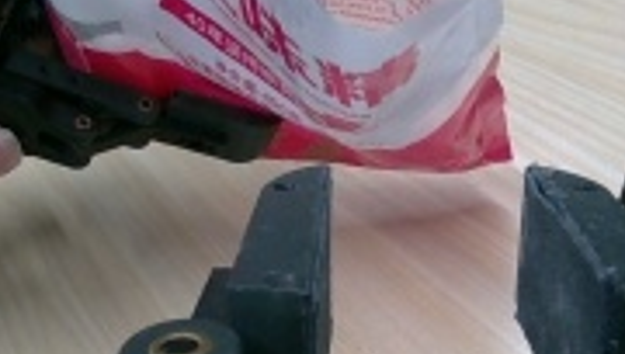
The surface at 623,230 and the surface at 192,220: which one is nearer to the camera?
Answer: The surface at 623,230
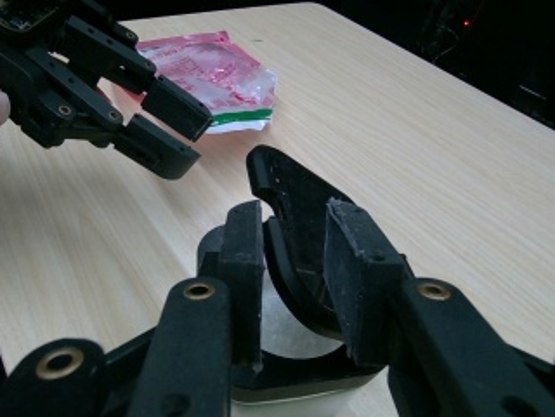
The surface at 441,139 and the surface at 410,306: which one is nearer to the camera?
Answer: The surface at 410,306
